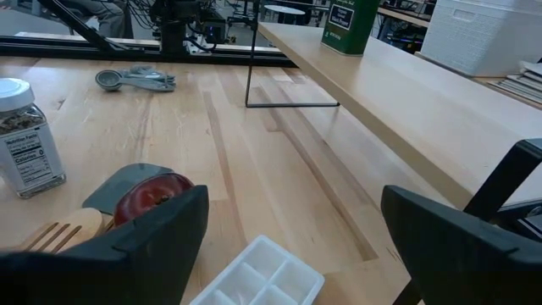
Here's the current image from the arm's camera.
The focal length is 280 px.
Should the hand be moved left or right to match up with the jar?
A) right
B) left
B) left
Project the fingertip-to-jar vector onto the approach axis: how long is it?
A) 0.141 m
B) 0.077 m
A) 0.141 m
